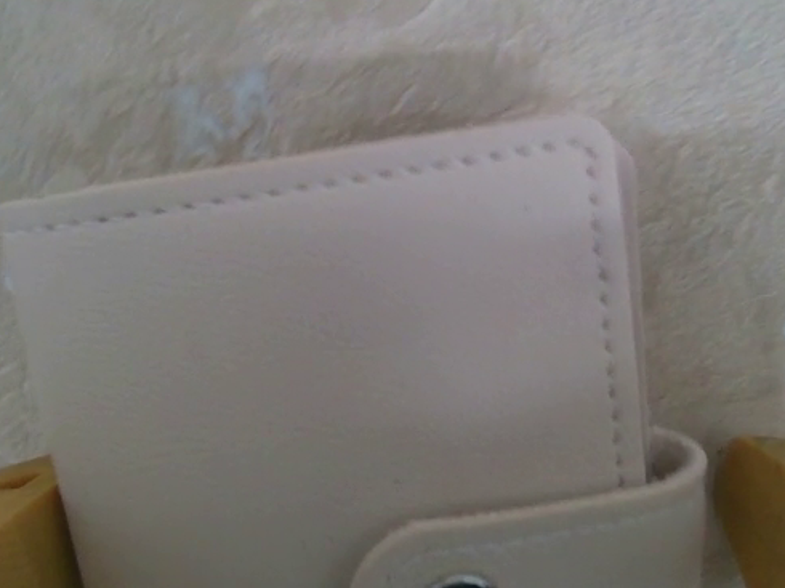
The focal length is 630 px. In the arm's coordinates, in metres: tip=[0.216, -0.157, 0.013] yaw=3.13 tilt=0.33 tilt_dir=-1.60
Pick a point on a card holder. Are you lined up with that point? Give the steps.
Card holder: at (319, 358)
Where the gripper would land: (413, 468)
Gap right in the picture ≈ -0.010 m
Gap up in the picture ≈ 0.025 m
Picture right, in the arm's axes = (cos(yaw), sin(yaw)) = (cos(3.13), sin(3.13)) = (-1.000, 0.012)
Picture up, in the arm's axes = (-sin(yaw), cos(yaw)) = (-0.012, -1.000)
Move = gap right * picture right + gap up * picture up = -0.010 * (-1.000, 0.012) + 0.025 * (-0.012, -1.000) = (0.010, -0.025) m
New position = tip + move = (0.216, -0.157) + (0.010, -0.025) = (0.226, -0.182) m
Length of the move = sqrt(0.010^2 + (-0.025)^2) = 0.027 m
Lined up (within 0.02 m)? 0.027 >= 0.02, so no
